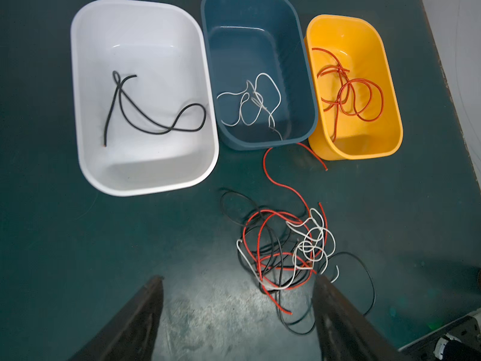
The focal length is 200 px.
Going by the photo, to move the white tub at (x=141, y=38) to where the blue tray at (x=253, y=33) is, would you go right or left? Right
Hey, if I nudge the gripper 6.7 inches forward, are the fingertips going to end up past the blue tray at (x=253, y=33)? No
